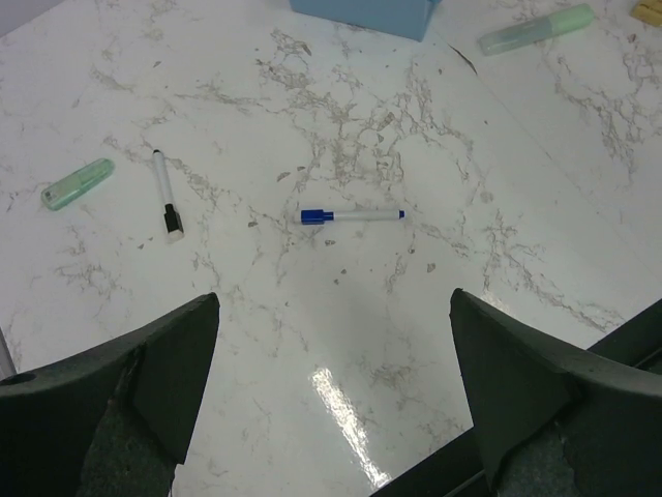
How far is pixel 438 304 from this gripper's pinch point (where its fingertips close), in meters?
0.262

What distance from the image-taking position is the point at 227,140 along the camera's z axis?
459 millimetres

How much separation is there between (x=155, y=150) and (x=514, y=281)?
411mm

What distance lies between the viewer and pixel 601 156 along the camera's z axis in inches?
16.08

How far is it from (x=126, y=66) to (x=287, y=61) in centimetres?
20.4

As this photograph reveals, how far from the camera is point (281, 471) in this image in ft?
1.209

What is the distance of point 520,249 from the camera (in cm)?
39.4

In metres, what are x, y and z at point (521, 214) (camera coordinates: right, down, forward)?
(0.185, -0.035, 0.403)

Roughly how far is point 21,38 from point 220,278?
43.9cm

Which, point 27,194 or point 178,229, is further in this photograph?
point 27,194

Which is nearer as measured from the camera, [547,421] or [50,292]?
[547,421]

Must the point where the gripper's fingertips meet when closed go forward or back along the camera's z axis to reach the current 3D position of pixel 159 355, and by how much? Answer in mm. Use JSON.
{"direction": "back", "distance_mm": 50}

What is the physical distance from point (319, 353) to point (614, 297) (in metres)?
0.283

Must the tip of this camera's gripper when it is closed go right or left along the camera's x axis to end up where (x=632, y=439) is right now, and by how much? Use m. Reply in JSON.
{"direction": "right", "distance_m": 0.044}

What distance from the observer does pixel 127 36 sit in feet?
1.678

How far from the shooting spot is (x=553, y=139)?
1.372ft

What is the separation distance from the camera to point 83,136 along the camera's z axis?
48.1cm

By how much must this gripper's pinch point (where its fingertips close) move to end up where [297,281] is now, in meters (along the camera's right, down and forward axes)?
(-0.038, 0.013, 0.261)

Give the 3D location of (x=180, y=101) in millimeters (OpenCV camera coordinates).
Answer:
(-185, -176, 478)

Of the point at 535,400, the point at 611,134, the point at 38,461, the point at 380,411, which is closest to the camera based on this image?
the point at 38,461

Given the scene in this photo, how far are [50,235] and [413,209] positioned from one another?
40.4 centimetres

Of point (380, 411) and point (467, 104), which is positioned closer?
point (380, 411)

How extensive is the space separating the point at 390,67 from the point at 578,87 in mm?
203

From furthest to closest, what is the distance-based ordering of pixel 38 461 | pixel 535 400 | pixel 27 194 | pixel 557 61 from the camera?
1. pixel 27 194
2. pixel 557 61
3. pixel 535 400
4. pixel 38 461

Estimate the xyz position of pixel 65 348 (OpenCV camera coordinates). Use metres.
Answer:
(-0.283, 0.103, 0.419)

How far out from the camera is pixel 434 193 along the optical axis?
41.8 centimetres

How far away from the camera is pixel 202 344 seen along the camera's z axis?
13.0cm
